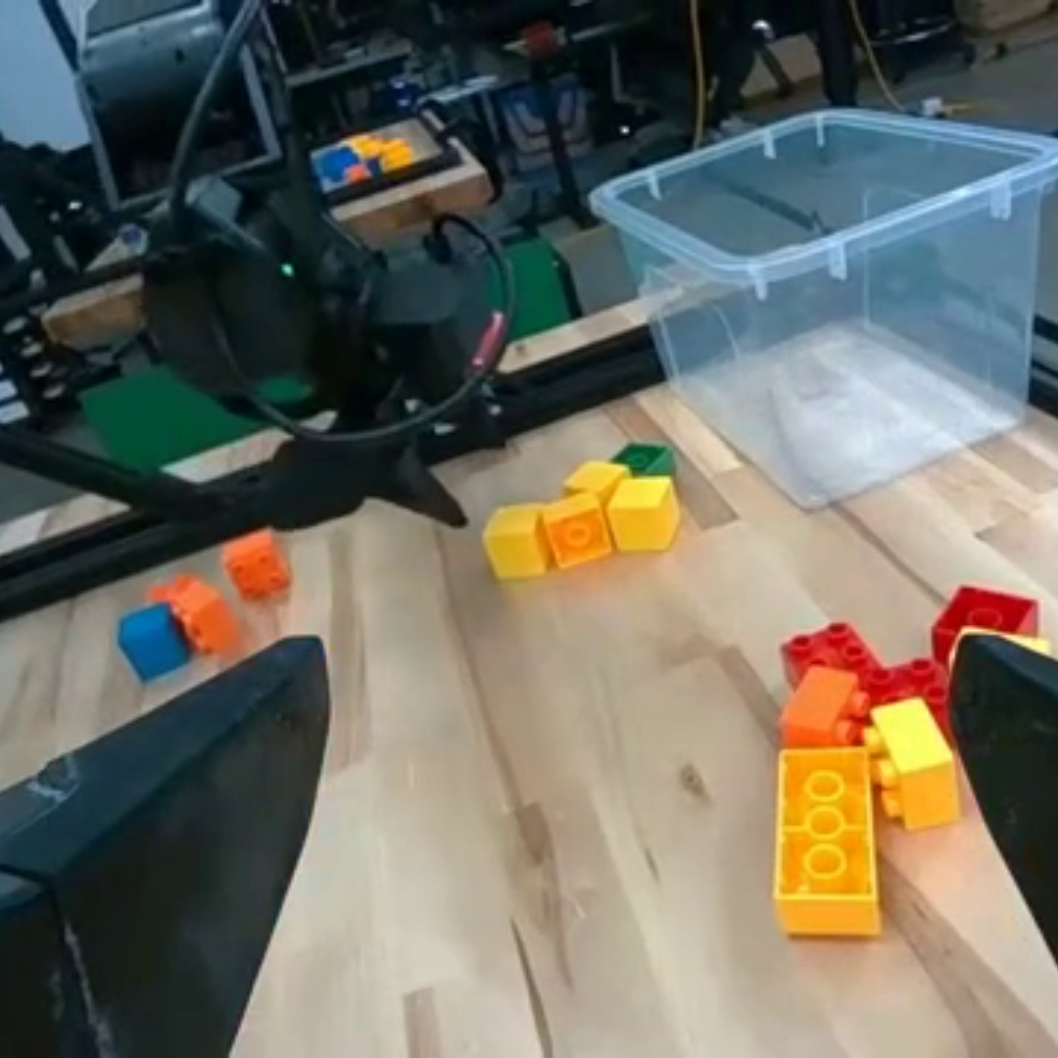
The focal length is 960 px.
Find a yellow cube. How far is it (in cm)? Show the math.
Pixel: (645, 509)
Endpoints: (643, 477), (643, 551)
Size in the image = 551 - 477 = 74 px
Real size ≈ 4.1 cm
Depth = focal length * real size / size in the image = 960 * 4.1 / 74 = 53.2 cm
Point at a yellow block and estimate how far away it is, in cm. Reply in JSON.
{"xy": [827, 906], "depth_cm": 30.2}
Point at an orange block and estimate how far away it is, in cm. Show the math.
Pixel: (827, 706)
Endpoints: (786, 706), (868, 706)
Size in the image = 868 - 786 = 82 px
Real size ≈ 3.1 cm
Depth = focal length * real size / size in the image = 960 * 3.1 / 82 = 36.3 cm
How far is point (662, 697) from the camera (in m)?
0.43
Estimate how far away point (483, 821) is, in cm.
39.7
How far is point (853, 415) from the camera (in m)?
0.49
